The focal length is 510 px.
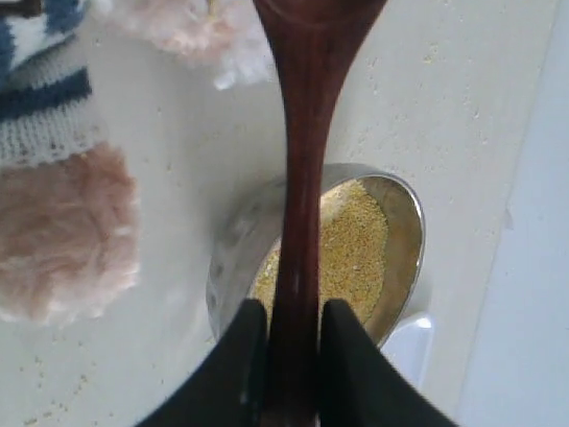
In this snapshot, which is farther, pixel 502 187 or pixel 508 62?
pixel 502 187

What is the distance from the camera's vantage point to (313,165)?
114 mm

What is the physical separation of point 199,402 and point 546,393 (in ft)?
1.889

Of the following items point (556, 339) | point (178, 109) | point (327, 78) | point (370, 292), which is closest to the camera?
point (327, 78)

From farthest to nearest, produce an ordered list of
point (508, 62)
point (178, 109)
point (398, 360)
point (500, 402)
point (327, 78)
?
1. point (500, 402)
2. point (398, 360)
3. point (508, 62)
4. point (178, 109)
5. point (327, 78)

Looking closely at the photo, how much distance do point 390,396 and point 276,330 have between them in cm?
3.3

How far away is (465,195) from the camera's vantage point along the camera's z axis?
0.464 m

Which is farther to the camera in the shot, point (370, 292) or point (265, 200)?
point (370, 292)

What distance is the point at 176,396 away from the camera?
79 millimetres

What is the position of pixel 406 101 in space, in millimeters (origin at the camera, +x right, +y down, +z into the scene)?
(86, -79, 360)

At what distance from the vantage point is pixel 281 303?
108 millimetres

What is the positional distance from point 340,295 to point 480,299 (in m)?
0.318

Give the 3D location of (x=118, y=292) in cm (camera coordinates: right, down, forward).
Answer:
(-4.7, 2.2, 14.7)

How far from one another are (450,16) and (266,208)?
216 millimetres

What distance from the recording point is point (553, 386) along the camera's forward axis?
0.539 m

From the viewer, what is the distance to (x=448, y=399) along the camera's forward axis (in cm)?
60.7

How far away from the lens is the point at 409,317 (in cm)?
46.3

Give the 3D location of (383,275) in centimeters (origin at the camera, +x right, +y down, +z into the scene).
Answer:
(6.3, 3.9, 32.7)

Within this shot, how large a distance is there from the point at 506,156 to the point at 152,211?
14.36 inches

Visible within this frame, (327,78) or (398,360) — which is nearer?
(327,78)

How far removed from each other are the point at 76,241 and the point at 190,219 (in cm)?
14.1

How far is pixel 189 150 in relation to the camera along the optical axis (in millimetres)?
259

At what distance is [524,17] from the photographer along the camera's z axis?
421 millimetres
